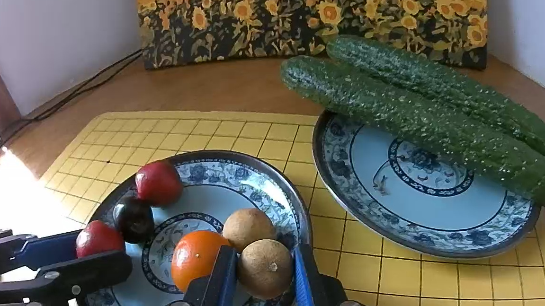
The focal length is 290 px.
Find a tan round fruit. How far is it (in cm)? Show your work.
Pixel: (264, 267)
Edge pixels: (265, 239), (265, 299)
Size in pixels = 299 − 239 = 60 px
True size ≈ 2.4 cm
Depth = focal length × true size / size in pixels = 290 × 2.4 / 60 = 11.6 cm
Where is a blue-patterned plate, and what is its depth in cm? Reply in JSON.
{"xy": [427, 205], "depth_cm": 16.1}
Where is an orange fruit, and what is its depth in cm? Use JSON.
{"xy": [196, 252], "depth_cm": 12.9}
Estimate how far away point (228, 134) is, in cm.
24.4
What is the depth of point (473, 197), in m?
0.157
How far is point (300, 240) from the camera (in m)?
0.147
